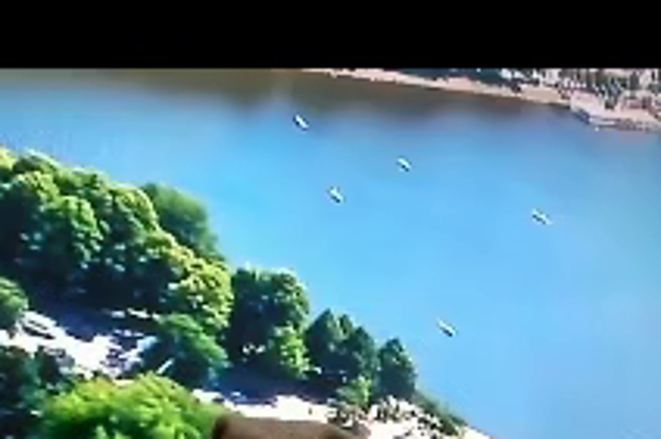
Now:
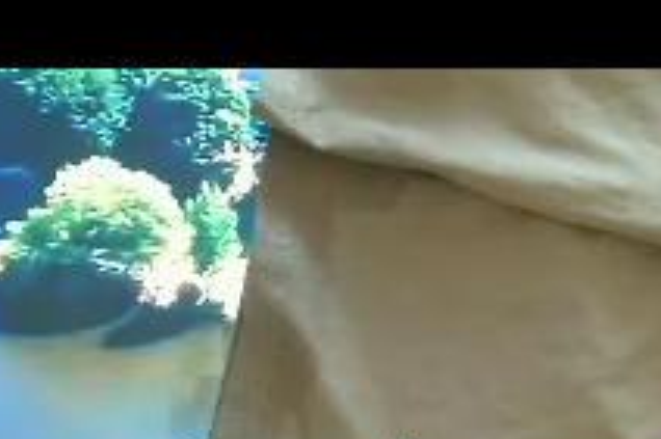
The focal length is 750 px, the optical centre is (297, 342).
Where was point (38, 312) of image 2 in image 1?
out of view
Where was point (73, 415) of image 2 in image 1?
out of view
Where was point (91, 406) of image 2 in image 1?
out of view
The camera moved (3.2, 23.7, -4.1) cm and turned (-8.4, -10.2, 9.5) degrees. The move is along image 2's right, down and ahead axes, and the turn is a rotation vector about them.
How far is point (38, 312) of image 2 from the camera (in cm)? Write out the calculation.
Match in image 1: out of view, so can't triangulate
Depth by eye ≈ 34.2 cm
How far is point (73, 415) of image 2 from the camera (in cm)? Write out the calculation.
Match in image 1: out of view, so can't triangulate
Depth by eye ≈ 34.4 cm
